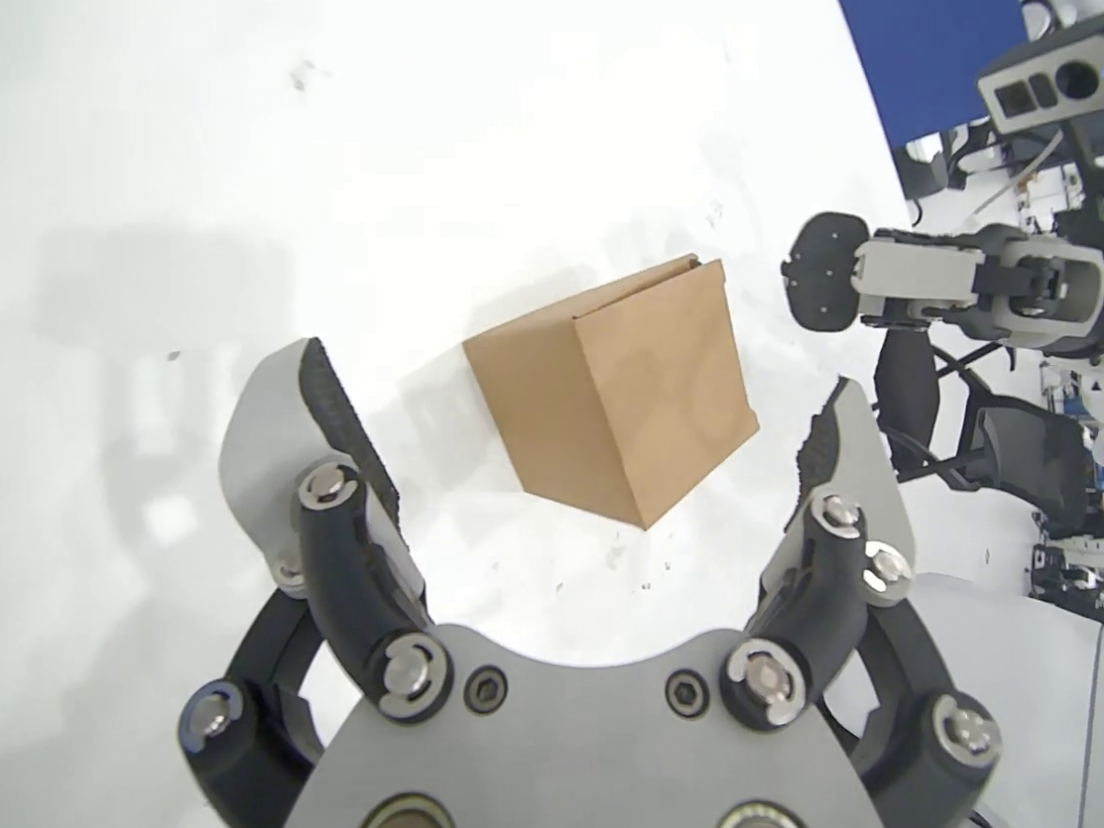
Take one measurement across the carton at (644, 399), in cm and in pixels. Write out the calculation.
Actual size ≈ 11.3 cm
Opposite edges: (507, 451), (740, 364)
Size in pixels = √((740 - 507)² + (451 - 364)²) = 249 px
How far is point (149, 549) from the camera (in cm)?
13.9
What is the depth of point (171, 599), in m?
0.141
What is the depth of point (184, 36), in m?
0.152
